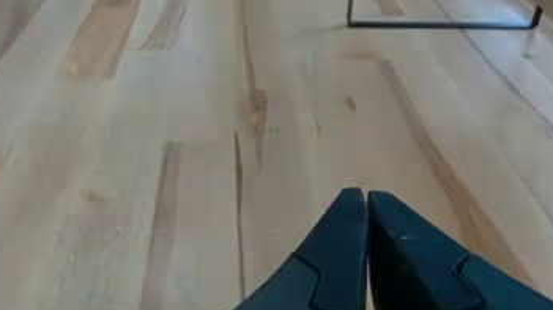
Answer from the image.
camera proximity the spot at pixel [437, 62] vs the spot at pixel [514, 10]: The spot at pixel [437, 62].
farther item, the spot at pixel [41, 243] vs the spot at pixel [432, 55]: The spot at pixel [432, 55].
the spot at pixel [96, 22] observed depth: 468 millimeters.
Euclidean the spot at pixel [380, 73]–the spot at pixel [514, 10]: 233 millimeters.
the spot at pixel [380, 73] or the spot at pixel [85, 252] farther away: The spot at pixel [380, 73].
direct distance the spot at pixel [96, 22]–the spot at pixel [85, 252]: 271 millimeters.
